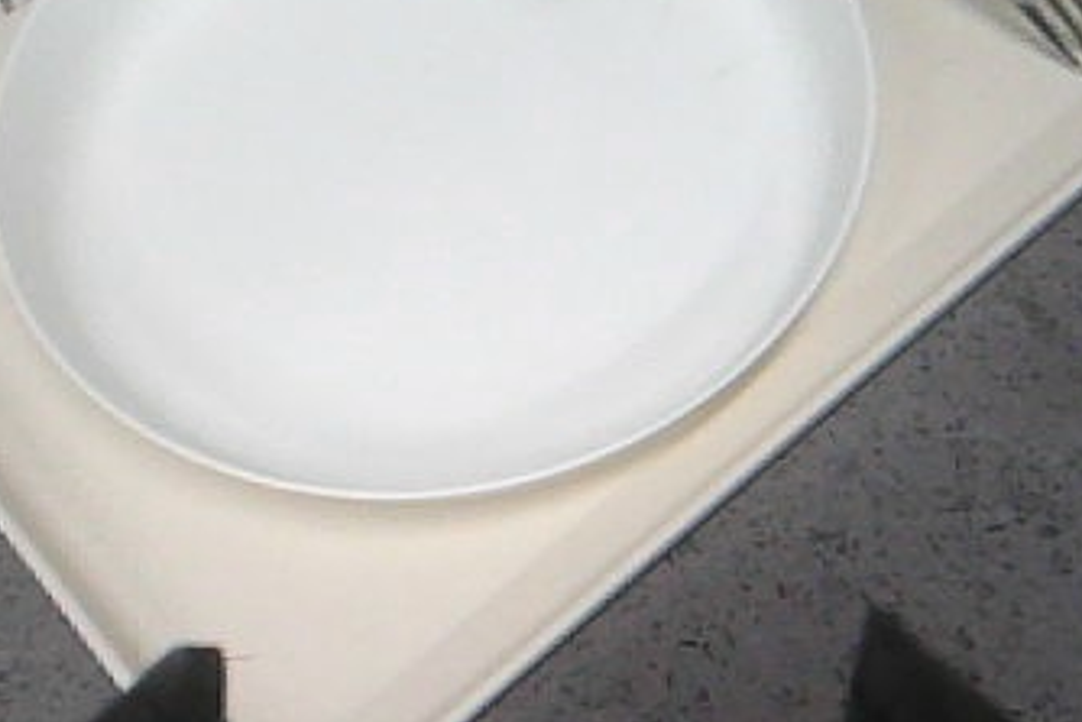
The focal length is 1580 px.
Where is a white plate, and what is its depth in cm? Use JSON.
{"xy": [435, 127], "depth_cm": 34.8}
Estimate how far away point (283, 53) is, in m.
0.361
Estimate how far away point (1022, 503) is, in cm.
29.9
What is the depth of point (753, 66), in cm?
34.6
